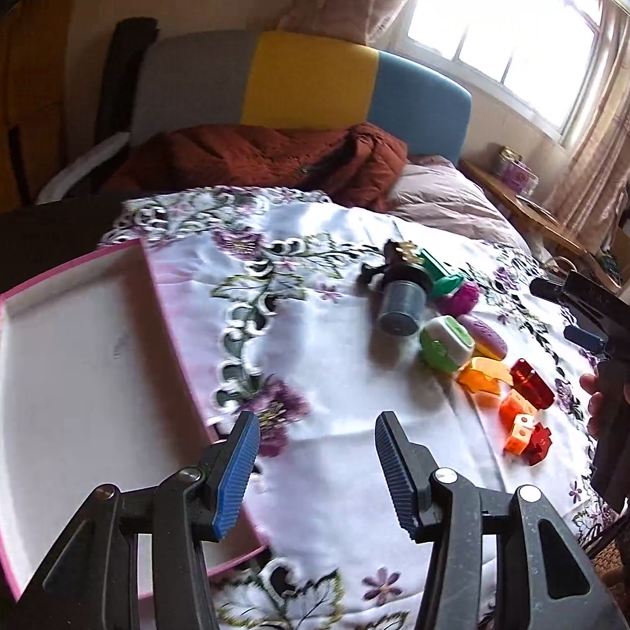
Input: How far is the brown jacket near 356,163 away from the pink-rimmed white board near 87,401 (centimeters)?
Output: 66.6 centimeters
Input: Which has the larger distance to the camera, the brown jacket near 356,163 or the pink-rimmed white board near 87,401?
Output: the brown jacket
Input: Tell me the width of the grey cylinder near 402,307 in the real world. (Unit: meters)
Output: 0.040 meters
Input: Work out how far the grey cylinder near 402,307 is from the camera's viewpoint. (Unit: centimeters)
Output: 26.3 centimeters
